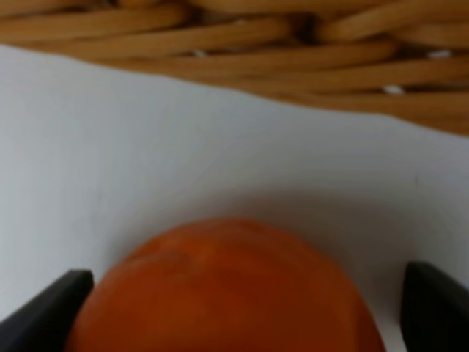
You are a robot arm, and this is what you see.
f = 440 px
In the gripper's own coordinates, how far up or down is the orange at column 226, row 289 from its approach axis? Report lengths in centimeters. up 1.8 centimetres
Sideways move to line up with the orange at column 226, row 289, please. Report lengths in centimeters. left 0.6 centimetres
